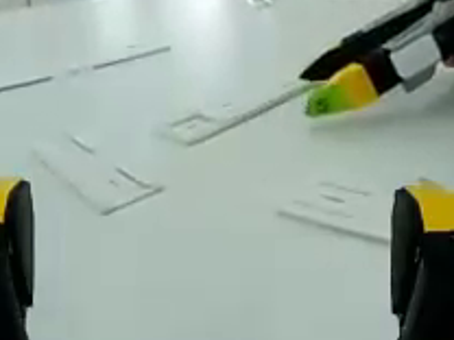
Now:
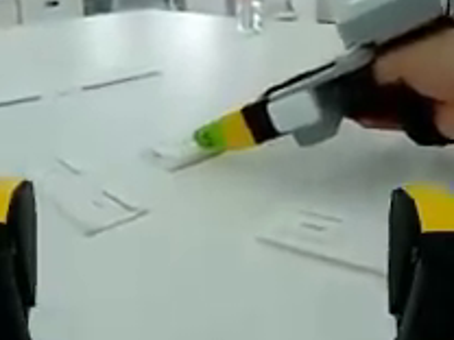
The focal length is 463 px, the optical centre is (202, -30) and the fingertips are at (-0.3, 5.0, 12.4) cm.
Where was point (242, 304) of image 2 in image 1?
[261, 277]
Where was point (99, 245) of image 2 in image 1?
[112, 223]
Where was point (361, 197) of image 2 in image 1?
[383, 164]
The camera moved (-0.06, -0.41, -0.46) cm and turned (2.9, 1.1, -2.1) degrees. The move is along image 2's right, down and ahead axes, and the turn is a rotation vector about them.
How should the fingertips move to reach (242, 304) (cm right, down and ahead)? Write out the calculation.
Same point in image 1: (261, 277)
Lens distortion: too large to triangulate
Depth ≈ 15.1 cm
Right of the camera ≈ 1.6 cm
Down from the camera ≈ 13.5 cm
Offset = (right, down, depth) - fingertips = (1.6, 13.5, 15.1) - (-0.3, 5.0, 12.4) = (1.9, 8.5, 2.7) cm
Is that point where the fingertips would close? no
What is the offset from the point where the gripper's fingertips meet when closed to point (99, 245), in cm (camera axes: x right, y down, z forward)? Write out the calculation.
Same point in image 1: (112, 223)
Lens distortion: too large to triangulate
Depth ≈ 19.8 cm
Right of the camera ≈ -5.2 cm
Down from the camera ≈ 13.8 cm
Offset = (right, down, depth) - fingertips = (-5.2, 13.8, 19.8) - (-0.3, 5.0, 12.4) = (-4.9, 8.8, 7.4) cm
Is that point where the fingertips would close? no
